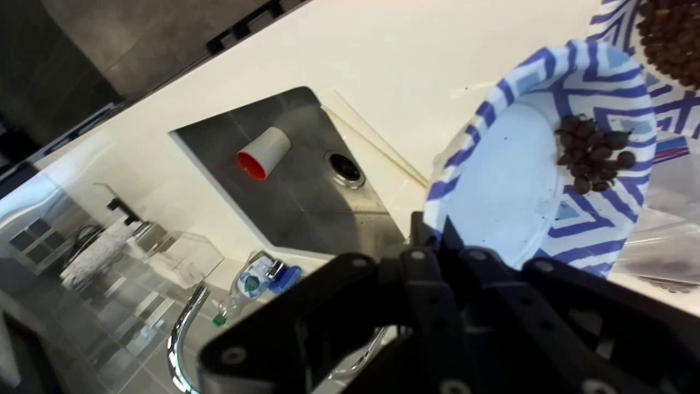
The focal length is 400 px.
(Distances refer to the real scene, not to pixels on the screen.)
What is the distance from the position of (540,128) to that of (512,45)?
21.2 cm

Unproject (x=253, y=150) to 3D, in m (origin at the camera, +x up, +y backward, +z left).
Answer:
(0.112, -0.941, 0.234)

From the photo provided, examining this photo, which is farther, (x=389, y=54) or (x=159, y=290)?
(x=159, y=290)

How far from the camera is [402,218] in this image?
63.7cm

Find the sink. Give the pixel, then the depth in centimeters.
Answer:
[306,180], 109.2 centimeters

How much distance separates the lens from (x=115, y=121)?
1094 mm

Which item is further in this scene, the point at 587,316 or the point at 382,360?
the point at 587,316

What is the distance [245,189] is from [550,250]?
977mm

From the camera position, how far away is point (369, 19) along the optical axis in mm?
419

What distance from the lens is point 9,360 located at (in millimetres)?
1178

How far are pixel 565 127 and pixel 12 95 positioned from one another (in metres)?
5.62

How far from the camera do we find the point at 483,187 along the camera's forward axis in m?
0.18

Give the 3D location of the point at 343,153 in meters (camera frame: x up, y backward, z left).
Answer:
(0.103, -0.913, 0.022)

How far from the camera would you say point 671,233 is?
353 millimetres

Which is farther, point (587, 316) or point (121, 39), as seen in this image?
point (121, 39)

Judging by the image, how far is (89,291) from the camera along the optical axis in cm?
191.4

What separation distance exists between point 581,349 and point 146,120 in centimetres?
105.5

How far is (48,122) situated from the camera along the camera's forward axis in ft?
13.97
